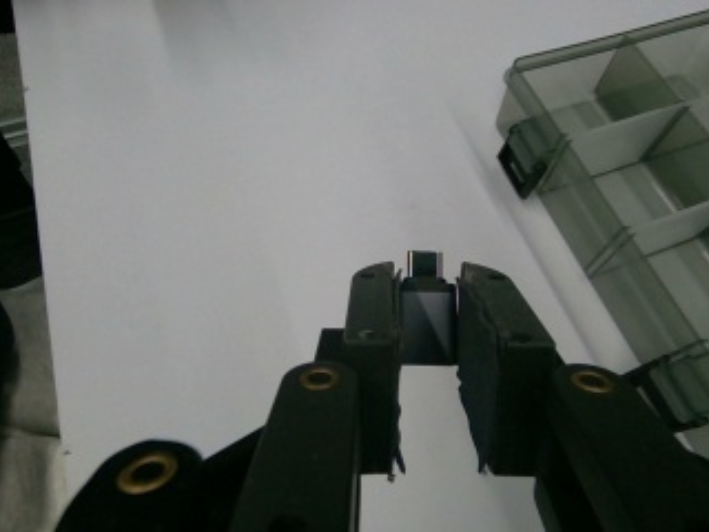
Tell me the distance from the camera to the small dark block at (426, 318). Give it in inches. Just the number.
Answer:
3.9
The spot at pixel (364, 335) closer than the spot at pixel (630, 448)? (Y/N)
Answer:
N
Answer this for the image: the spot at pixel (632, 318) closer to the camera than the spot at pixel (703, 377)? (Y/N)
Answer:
N
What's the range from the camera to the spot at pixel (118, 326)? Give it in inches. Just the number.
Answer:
8.5
